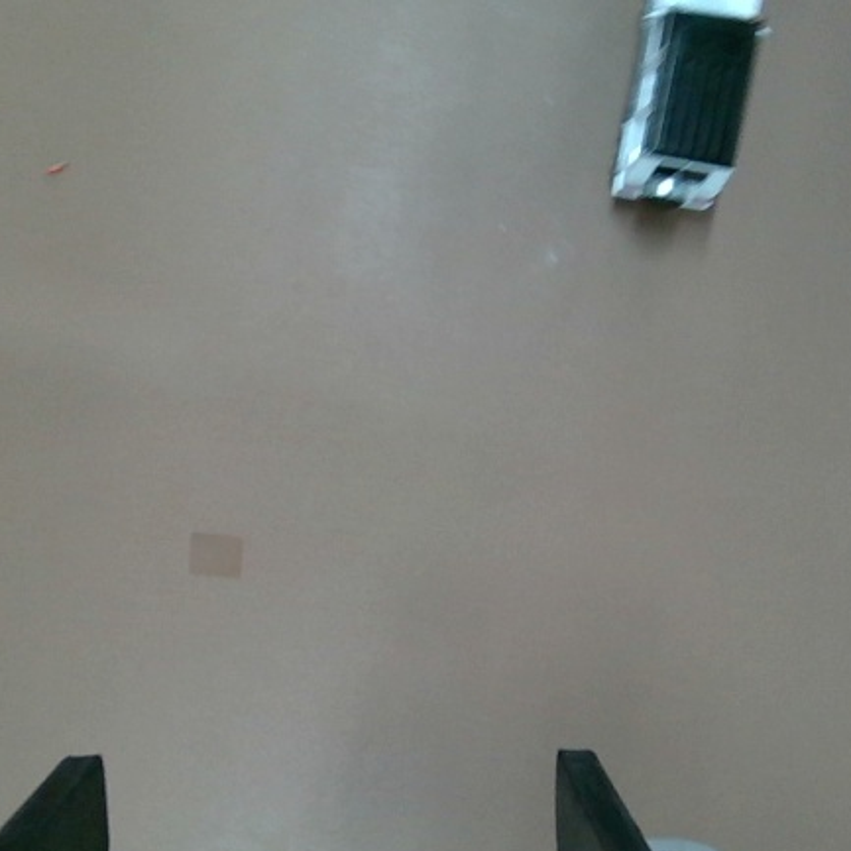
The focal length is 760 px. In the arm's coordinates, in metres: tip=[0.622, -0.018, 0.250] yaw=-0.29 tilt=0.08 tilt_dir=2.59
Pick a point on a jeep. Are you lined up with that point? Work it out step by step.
Jeep: at (692, 103)
Going straight down, the gripper lands at: (403, 562)
Gap right in the picture ≈ 0.144 m
Gap up in the picture ≈ 0.227 m
Picture right, in the arm's axes = (cos(yaw), sin(yaw)) = (cos(-0.29), sin(-0.29)) = (0.958, -0.286)
Picture up, in the arm's axes = (-sin(yaw), cos(yaw)) = (0.286, 0.958)
Move = gap right × picture right + gap up × picture up = 0.144 × (0.958, -0.286) + 0.227 × (0.286, 0.958) = (0.203, 0.176) m
New position = tip + move = (0.622, -0.018) + (0.203, 0.176) = (0.825, 0.158) m
Distance to move = √(0.203² + 0.176²) = 0.269 m
Lined up (within 0.02 m)? 0.269 ≥ 0.02, so no
